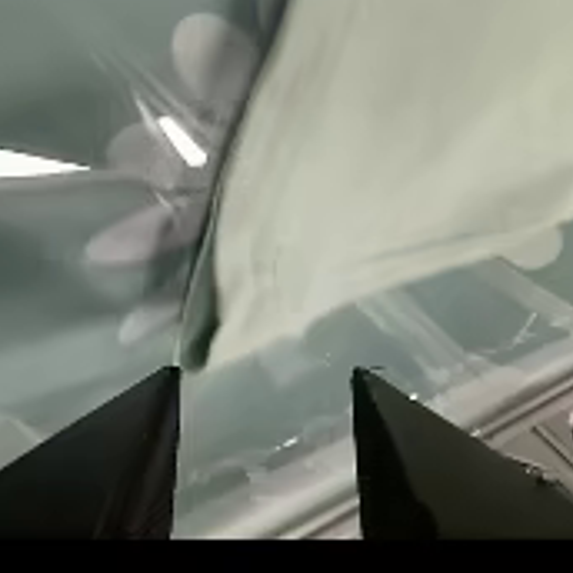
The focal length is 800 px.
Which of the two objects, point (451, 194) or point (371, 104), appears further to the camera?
point (451, 194)

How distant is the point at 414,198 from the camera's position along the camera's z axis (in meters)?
0.225

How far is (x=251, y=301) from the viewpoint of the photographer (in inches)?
8.03

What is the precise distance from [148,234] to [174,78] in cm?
3.5

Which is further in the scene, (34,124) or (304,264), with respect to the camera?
(304,264)

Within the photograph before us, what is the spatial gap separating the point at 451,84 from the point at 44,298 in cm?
11.2

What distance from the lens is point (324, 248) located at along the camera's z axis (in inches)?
8.31

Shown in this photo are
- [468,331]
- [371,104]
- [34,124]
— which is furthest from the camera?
[468,331]

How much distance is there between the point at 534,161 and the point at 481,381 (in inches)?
6.03

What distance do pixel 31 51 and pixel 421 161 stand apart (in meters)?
0.120

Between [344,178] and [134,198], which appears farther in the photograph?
[344,178]

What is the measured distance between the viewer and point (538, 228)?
30.1 cm

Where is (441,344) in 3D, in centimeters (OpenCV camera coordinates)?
(6.1, 2.3, 31.7)

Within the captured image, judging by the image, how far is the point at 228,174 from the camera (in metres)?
0.167

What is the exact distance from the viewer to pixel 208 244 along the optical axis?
6.94 inches

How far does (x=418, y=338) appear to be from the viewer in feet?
0.977

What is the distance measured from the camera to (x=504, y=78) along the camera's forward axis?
8.42 inches

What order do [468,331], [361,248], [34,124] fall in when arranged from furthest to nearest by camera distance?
[468,331] > [361,248] > [34,124]

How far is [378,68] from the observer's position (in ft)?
0.582

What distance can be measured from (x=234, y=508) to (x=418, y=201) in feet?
0.440

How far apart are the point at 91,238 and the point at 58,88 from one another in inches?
1.35

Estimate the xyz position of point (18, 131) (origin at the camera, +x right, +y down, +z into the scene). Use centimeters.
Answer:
(-4.3, -2.5, 12.7)

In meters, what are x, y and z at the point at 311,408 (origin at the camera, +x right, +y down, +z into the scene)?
(0.009, 0.042, 0.274)
